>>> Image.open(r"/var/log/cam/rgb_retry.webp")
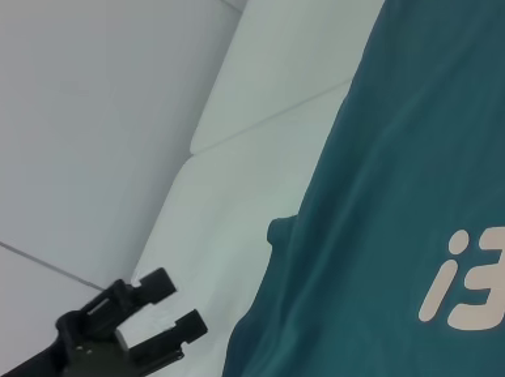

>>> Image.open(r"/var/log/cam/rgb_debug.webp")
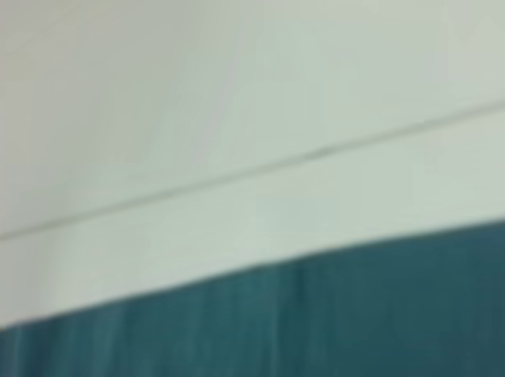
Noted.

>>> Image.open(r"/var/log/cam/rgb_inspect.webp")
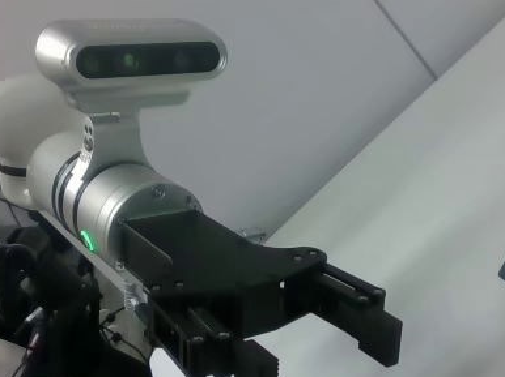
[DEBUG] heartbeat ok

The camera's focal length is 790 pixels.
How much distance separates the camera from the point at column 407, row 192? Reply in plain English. In camera coordinates, the point at column 407, row 192 has a depth of 0.654 metres.
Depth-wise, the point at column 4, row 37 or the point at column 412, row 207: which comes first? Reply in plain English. Comparing the point at column 4, row 37 and the point at column 412, row 207, the smaller distance from the camera belongs to the point at column 412, row 207.
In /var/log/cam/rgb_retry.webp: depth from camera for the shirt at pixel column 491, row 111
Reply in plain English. The camera's distance to the shirt at pixel column 491, row 111 comes out to 0.443 metres.
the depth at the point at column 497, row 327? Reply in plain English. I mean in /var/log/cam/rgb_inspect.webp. From the lens, the point at column 497, row 327 is about 0.417 metres away.
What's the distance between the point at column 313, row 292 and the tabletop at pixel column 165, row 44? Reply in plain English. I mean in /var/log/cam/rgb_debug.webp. As the crow flies, the point at column 313, row 292 to the tabletop at pixel column 165, row 44 is 0.257 metres.
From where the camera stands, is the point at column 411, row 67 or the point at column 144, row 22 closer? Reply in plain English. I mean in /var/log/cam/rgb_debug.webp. Comparing how far the point at column 411, row 67 and the point at column 144, row 22 are from the camera, the nearer is the point at column 411, row 67.
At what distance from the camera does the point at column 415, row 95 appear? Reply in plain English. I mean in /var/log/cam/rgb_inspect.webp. The camera sees the point at column 415, row 95 at a depth of 0.861 metres.
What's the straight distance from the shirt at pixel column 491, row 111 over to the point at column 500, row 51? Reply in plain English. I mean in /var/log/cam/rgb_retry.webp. Measured point to point, the shirt at pixel column 491, row 111 and the point at column 500, row 51 are 0.044 metres apart.
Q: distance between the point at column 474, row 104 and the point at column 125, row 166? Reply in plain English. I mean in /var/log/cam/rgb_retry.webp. A string stretched from the point at column 474, row 104 to the point at column 125, row 166 would measure 0.523 metres.
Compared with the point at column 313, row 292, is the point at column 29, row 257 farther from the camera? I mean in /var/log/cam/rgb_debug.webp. yep
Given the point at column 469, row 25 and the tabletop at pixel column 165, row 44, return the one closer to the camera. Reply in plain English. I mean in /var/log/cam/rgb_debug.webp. The point at column 469, row 25 and the tabletop at pixel column 165, row 44 differ in depth, and the closer of them is the point at column 469, row 25.
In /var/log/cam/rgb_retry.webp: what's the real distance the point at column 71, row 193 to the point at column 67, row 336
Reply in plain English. The point at column 71, row 193 and the point at column 67, row 336 are 0.389 metres apart.
